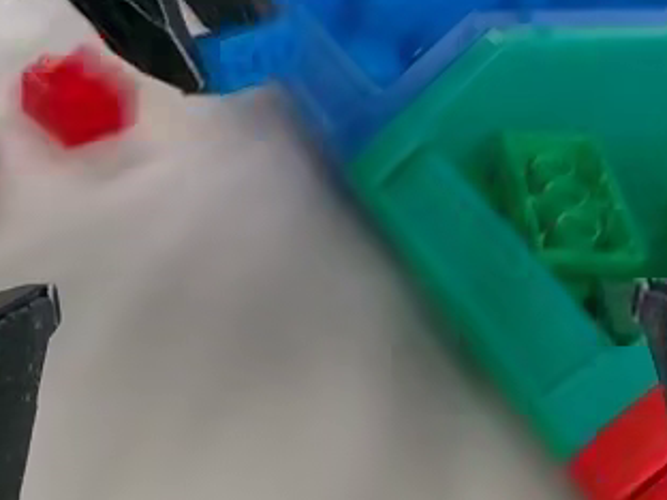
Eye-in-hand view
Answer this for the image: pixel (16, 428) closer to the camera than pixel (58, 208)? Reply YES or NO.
YES
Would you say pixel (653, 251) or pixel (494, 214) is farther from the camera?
pixel (653, 251)
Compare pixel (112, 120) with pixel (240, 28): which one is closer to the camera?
pixel (240, 28)
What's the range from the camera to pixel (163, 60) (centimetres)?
roughly 23.4 cm
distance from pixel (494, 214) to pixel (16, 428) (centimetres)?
roughly 18.3 cm
